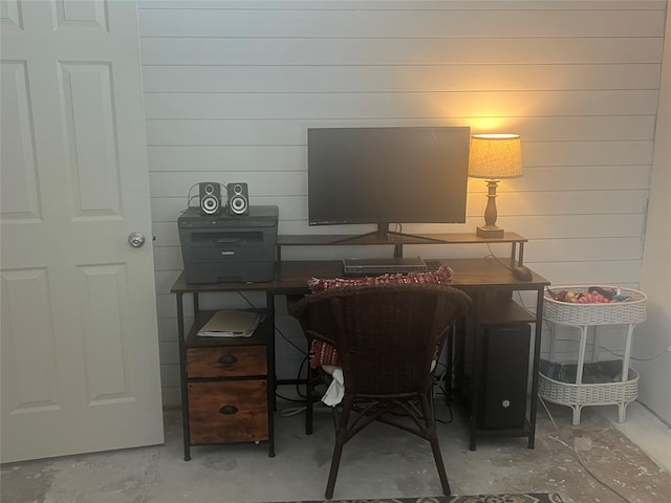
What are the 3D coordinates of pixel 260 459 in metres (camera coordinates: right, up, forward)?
(-0.31, -0.87, 2.73)

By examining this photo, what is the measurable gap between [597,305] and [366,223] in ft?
3.57

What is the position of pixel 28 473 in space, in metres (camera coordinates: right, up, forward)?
(-1.24, -0.89, 2.63)

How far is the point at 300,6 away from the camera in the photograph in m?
2.85

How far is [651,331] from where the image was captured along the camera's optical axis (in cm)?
314

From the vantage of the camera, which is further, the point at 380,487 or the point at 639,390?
the point at 639,390

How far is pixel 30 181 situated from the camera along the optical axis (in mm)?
2498

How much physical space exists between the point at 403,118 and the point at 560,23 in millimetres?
830

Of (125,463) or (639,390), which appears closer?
(125,463)

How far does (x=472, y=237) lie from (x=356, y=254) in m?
0.55

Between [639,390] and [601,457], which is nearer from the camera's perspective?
[601,457]

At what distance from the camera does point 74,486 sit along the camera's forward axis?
2.54m

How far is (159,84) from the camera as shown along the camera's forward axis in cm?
288

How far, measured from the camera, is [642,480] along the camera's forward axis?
8.38ft

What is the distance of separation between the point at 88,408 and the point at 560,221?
2.32 metres

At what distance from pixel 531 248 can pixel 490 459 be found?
105 cm

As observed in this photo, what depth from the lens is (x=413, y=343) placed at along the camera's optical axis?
232 cm

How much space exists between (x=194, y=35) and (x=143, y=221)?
87 centimetres

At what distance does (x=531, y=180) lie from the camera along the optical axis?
10.2 feet

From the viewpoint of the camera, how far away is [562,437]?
9.50 feet

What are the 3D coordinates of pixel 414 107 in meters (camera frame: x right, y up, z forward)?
(0.36, 0.66, 2.99)
